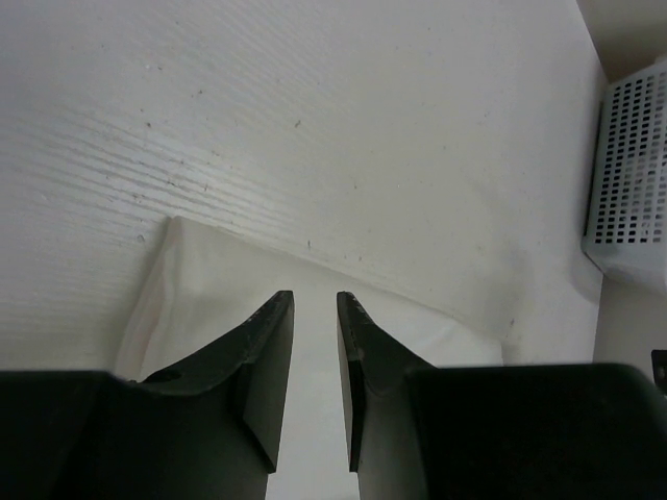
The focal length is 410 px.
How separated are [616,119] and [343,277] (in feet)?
1.948

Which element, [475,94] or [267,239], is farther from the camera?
[475,94]

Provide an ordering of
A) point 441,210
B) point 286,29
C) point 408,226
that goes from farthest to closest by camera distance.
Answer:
point 441,210 > point 408,226 > point 286,29

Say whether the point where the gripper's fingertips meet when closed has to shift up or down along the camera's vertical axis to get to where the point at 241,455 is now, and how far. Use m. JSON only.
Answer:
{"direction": "down", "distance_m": 0.021}

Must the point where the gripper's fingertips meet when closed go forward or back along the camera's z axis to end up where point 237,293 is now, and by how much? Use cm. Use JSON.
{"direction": "forward", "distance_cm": 4.6}

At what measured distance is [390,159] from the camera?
270mm

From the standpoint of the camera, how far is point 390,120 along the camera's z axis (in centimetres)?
26.7

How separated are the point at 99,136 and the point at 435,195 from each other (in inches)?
9.13

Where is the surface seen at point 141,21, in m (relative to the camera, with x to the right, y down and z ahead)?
(-0.072, -0.092, 0.157)

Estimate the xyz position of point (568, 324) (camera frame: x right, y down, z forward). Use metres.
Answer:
(0.349, 0.099, 0.578)

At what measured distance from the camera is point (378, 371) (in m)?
0.077

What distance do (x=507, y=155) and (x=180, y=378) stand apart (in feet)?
1.320

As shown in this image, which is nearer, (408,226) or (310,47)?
(310,47)

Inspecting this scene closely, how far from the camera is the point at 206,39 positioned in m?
0.176

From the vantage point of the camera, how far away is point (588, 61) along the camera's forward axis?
1.853ft

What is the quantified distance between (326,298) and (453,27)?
24.1cm

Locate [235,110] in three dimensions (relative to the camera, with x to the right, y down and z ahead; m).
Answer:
(-0.042, -0.067, 0.188)

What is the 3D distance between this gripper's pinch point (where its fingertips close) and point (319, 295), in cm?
8.3

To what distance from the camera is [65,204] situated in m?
0.144

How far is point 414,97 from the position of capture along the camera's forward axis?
0.934 feet

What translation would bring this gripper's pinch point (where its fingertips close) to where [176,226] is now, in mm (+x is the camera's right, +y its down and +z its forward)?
(-58, -29, 22)

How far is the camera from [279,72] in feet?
0.670

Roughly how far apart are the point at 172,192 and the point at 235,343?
0.099 meters

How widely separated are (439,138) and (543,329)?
0.324 metres

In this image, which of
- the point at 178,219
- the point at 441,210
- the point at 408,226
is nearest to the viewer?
the point at 178,219

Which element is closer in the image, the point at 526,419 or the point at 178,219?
the point at 526,419

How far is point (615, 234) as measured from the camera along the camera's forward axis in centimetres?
56.0
